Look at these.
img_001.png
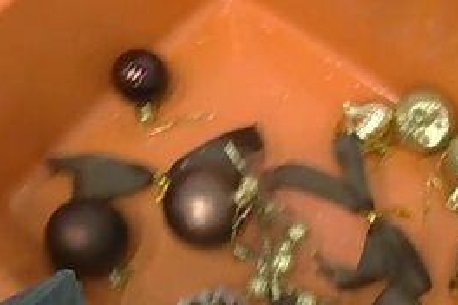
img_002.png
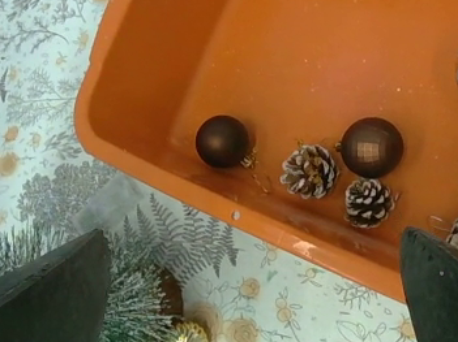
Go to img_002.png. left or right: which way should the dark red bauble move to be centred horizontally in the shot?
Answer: Left.
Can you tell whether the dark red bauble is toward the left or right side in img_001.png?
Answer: Left.
